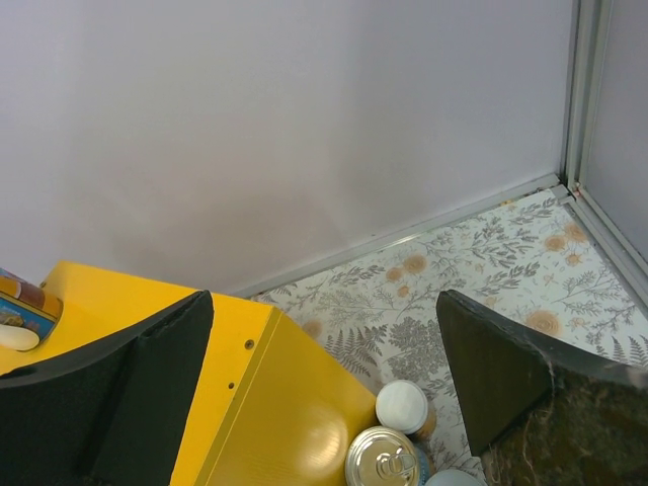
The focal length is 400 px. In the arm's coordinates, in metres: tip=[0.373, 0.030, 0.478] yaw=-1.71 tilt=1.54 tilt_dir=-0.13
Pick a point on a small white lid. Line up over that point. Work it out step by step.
Small white lid: at (401, 402)
Spot straight below the gripper: (475, 477)
Offset right in the picture ≈ -0.067 m
Offset up in the picture ≈ 0.079 m
Picture right, in the arm's axes = (cos(yaw), sin(yaw)) = (cos(-1.71), sin(-1.71)) = (-0.139, -0.990)
Picture up, in the arm's axes = (-sin(yaw), cos(yaw)) = (0.990, -0.139)
Move = offset right · picture right + offset up · picture up = -0.067 · (-0.139, -0.990) + 0.079 · (0.990, -0.139) = (0.088, 0.055) m
Target = tip + move = (0.373, 0.030) + (0.088, 0.055) = (0.461, 0.085) m
Length of the move = √(0.088² + 0.055²) = 0.104 m
Lined up before moving (within 0.02 m)? 0.104 ≥ 0.02, so no
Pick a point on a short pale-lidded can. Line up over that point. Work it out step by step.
Short pale-lidded can: at (383, 458)
Spot straight below the gripper: (475, 477)
Offset right in the picture ≈ -0.087 m
Offset up in the picture ≈ 0.011 m
Picture right, in the arm's axes = (cos(yaw), sin(yaw)) = (cos(-1.71), sin(-1.71)) = (-0.139, -0.990)
Picture up, in the arm's axes = (-sin(yaw), cos(yaw)) = (0.990, -0.139)
Move = offset right · picture right + offset up · picture up = -0.087 · (-0.139, -0.990) + 0.011 · (0.990, -0.139) = (0.023, 0.085) m
Target = tip + move = (0.373, 0.030) + (0.023, 0.085) = (0.396, 0.115) m
Length of the move = √(0.023² + 0.085²) = 0.088 m
Lined up before moving (within 0.02 m)? 0.088 ≥ 0.02, so no
